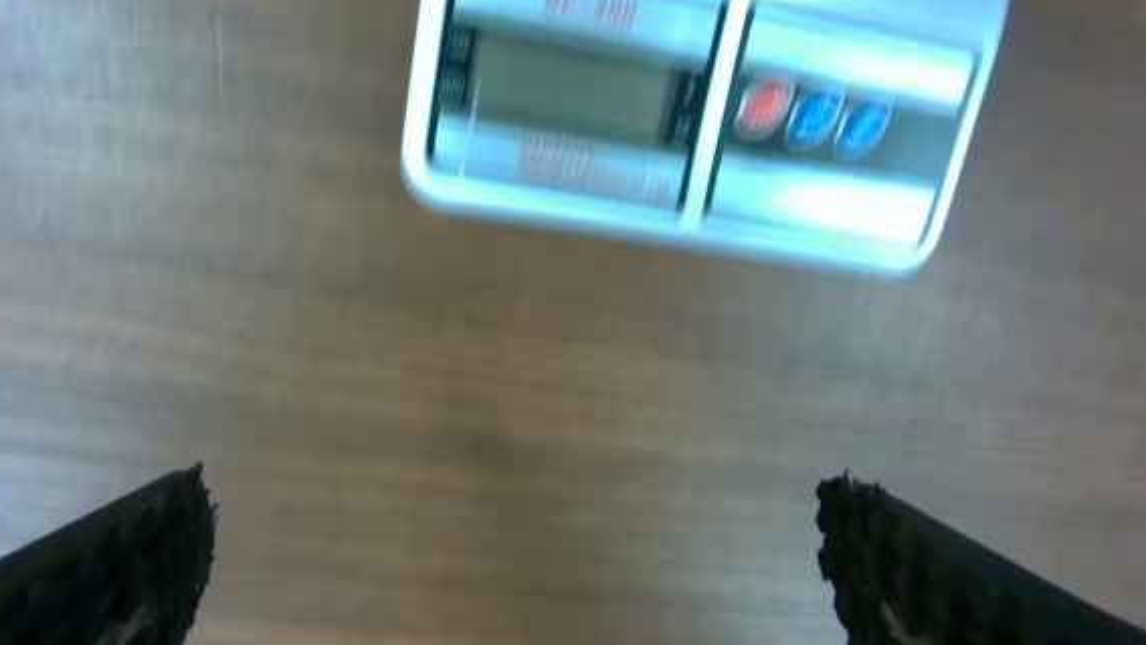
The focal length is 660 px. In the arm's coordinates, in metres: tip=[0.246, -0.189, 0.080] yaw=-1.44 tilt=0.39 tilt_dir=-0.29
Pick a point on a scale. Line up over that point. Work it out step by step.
Scale: pixel (694, 89)
Going straight down, the gripper lands at: (473, 369)
Offset right in the picture ≈ 0.053 m
Offset up in the picture ≈ 0.076 m
Picture right, in the arm's axes = (cos(yaw), sin(yaw)) = (cos(-1.44), sin(-1.44)) = (0.130, -0.991)
Picture up, in the arm's axes = (-sin(yaw), cos(yaw)) = (0.991, 0.130)
Move = offset right · picture right + offset up · picture up = 0.053 · (0.130, -0.991) + 0.076 · (0.991, 0.130) = (0.082, -0.043) m
New position = tip + move = (0.246, -0.189) + (0.082, -0.043) = (0.328, -0.232) m
Distance to move = √(0.082² + (-0.043)²) = 0.093 m
Lined up already (within 0.02 m)? 0.093 ≥ 0.02, so no
